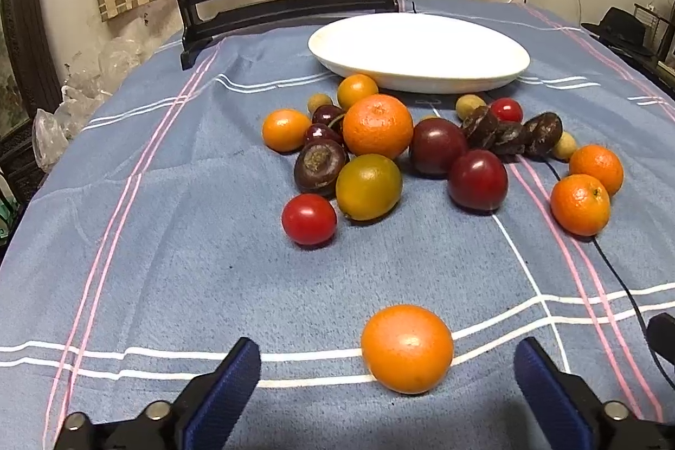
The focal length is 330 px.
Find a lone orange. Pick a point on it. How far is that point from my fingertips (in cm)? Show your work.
Where the fingertips would meet: pixel (385, 337), depth ~ 13.1 cm
Lone orange: pixel (407, 348), depth ~ 12.3 cm
Forward = object depth - fingertip depth = 12.3 - 13.1 = -0.8 cm
Right of the fingertips ~ 0.8 cm
Down from the fingertips ~ 0.2 cm
Total distance = sqrt(forward**2 + right**2 + down**2) = sqrt((-0.8)**2 + 0.8**2 + 0.2**2) = 1.1 cm
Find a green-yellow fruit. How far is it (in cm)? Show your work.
Position in the image: (367, 186)
Edge pixels: (343, 212), (393, 162)
Size in the image = sqrt((393 - 343)**2 + (212 - 162)**2) = 71 px
Real size ~ 4.1 cm
Distance = focal length * real size / size in the image = 330 * 4.1 / 71 = 19.1 cm
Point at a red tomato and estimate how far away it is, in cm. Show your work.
Position in the image: (309, 219)
Edge pixels: (281, 220), (337, 220)
Size in the image = 337 - 281 = 56 px
Real size ~ 3.1 cm
Distance = focal length * real size / size in the image = 330 * 3.1 / 56 = 18.3 cm
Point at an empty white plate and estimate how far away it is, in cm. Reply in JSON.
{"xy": [417, 53], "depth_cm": 36.3}
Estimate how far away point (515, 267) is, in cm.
17.6
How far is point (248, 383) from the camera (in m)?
0.101
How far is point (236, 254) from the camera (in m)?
0.184
